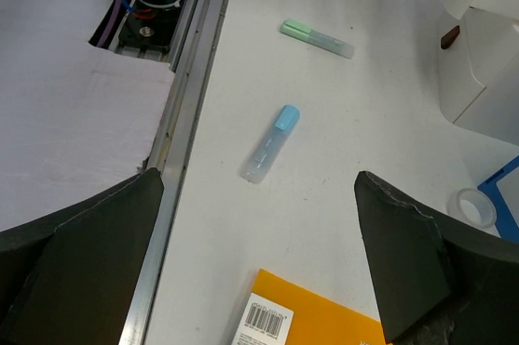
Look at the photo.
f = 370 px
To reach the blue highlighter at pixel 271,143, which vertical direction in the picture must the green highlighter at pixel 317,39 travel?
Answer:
down
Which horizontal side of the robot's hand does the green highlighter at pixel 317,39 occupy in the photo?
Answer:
right
